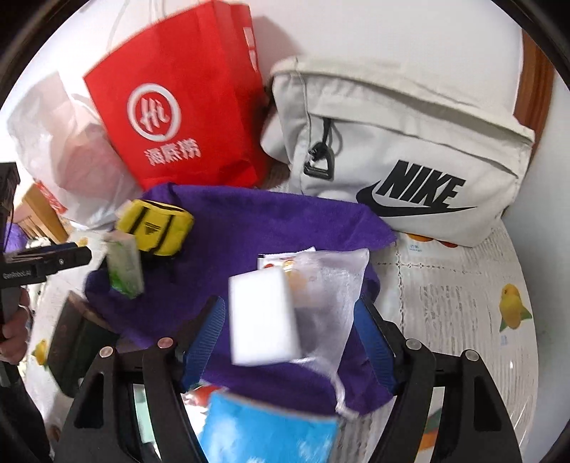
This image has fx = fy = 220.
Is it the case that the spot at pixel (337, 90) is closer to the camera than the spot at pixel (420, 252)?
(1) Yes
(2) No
(1) Yes
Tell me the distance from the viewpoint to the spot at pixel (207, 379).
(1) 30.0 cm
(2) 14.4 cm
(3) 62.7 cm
(2) 14.4 cm
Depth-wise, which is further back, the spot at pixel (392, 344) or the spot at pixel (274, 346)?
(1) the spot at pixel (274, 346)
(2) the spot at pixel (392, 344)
(1) the spot at pixel (274, 346)
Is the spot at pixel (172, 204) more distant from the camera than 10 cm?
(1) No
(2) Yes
(2) Yes
